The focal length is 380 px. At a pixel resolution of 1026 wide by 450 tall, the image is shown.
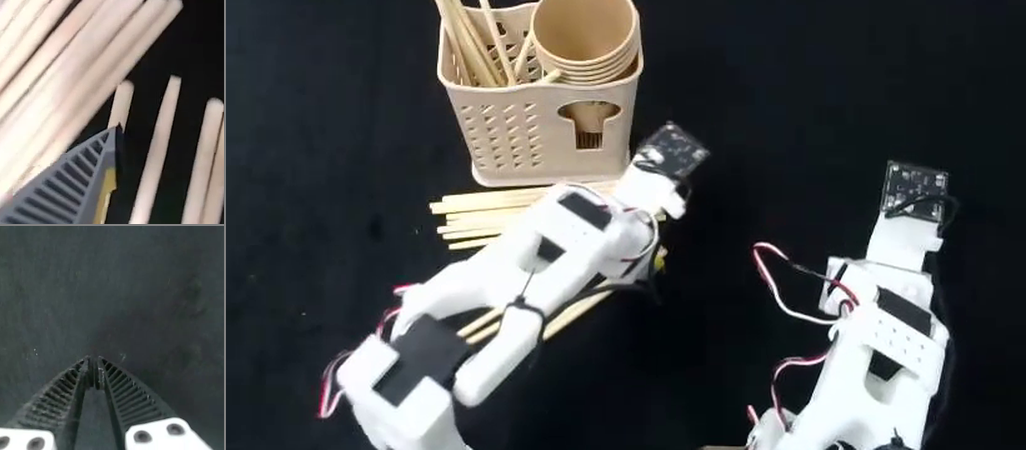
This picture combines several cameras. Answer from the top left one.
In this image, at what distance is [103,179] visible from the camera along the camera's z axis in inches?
4.34

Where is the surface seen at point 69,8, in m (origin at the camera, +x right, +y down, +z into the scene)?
(-0.014, -0.034, 0.127)

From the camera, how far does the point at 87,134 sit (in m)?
0.13

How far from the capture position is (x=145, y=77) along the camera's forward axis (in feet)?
0.42

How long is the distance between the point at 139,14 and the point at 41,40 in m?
0.03

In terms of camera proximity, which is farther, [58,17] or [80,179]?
[58,17]

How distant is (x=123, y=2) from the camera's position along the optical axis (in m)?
0.12

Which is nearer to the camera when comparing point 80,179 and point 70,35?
point 80,179

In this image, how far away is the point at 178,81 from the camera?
0.415 ft

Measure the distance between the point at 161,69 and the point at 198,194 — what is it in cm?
4.4

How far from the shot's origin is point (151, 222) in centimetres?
13.5

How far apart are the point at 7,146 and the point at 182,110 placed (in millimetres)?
62

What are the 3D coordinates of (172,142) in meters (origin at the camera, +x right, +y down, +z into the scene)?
(0.020, 0.010, 0.130)

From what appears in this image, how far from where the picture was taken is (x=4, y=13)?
13.2 centimetres

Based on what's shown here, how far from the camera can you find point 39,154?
0.451ft

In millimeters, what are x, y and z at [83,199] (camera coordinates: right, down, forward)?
(-7, 22, 99)

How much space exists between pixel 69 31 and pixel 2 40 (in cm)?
2.3

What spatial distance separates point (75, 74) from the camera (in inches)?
5.14

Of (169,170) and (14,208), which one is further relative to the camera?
(169,170)
